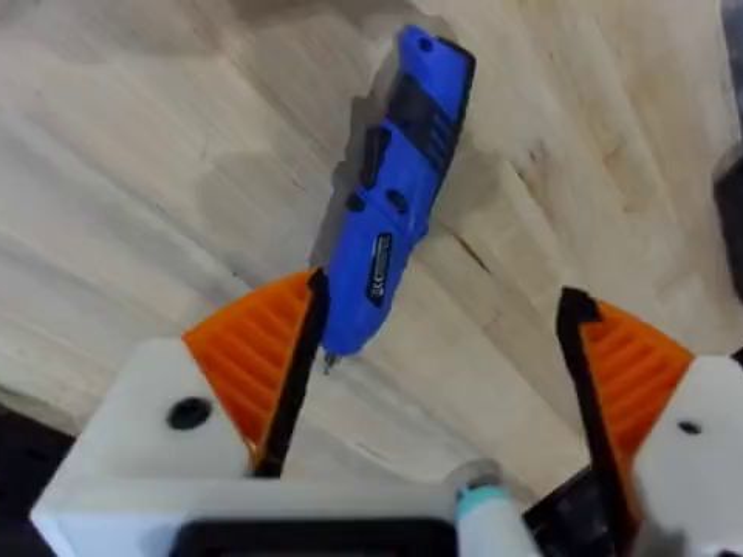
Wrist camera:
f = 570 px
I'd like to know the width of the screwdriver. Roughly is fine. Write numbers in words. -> Five centimetres
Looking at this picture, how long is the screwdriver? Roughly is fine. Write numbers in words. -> Twenty centimetres
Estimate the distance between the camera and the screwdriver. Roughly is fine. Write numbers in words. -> Thirty-two centimetres
